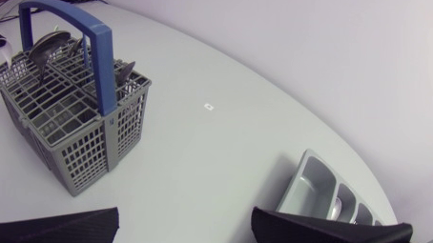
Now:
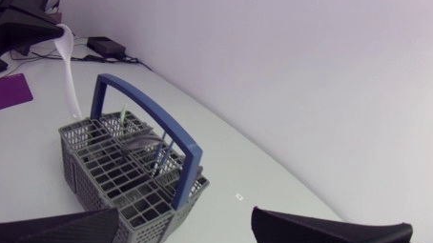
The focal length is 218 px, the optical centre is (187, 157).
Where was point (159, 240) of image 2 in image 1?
[107, 163]
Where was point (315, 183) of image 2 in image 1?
[299, 91]
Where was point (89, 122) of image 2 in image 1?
[22, 56]
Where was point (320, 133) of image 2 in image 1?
[298, 35]
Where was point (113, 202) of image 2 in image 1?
[33, 122]
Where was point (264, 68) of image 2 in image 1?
out of view
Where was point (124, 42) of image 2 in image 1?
out of view
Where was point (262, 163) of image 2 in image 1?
[235, 72]
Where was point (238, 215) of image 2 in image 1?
[209, 126]
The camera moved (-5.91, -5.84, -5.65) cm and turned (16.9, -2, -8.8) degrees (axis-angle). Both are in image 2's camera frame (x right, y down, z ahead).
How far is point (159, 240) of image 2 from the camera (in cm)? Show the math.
Same point in image 1: (107, 163)
Lens distortion: too large to triangulate
Estimated depth ≈ 32.2 cm
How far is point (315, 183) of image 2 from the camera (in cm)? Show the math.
Same point in image 1: (299, 91)
Lens distortion: too large to triangulate
Estimated depth ≈ 62.5 cm
